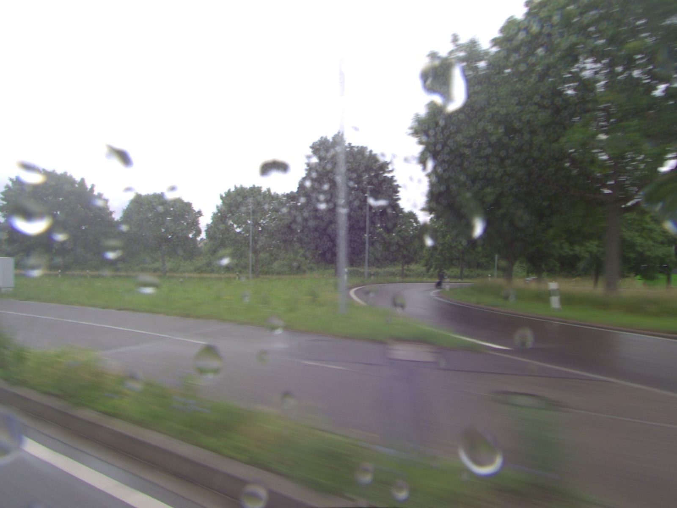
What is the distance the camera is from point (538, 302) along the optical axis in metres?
18.7

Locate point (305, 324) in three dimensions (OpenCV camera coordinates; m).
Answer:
(-0.67, 1.38, 8.45)

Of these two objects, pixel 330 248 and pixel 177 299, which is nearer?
pixel 177 299

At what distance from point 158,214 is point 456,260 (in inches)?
2038

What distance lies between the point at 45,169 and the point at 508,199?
5150cm

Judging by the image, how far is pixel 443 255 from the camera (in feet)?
227

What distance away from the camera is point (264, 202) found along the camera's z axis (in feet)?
184

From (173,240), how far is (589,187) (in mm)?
52328

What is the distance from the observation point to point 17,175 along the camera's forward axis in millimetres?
48039

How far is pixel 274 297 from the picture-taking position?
13.7 meters

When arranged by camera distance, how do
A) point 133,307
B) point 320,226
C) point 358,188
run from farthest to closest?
point 358,188 > point 320,226 > point 133,307

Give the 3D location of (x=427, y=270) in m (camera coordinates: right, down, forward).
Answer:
(15.64, 2.86, 72.21)

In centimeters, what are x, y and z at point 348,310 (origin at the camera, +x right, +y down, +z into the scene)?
(26, 138, 1042)

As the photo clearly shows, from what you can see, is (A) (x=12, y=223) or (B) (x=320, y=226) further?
(A) (x=12, y=223)

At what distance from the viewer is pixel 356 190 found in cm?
4766

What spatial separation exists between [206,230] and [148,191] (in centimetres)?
826

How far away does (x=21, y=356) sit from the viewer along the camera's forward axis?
5640 mm

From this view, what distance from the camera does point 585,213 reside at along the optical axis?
724 inches

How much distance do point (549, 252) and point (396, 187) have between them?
1621 centimetres

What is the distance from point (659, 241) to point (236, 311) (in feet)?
177

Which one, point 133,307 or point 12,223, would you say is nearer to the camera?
point 133,307

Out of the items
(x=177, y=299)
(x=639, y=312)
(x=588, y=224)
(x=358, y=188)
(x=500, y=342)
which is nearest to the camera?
(x=500, y=342)

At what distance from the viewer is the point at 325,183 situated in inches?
1588
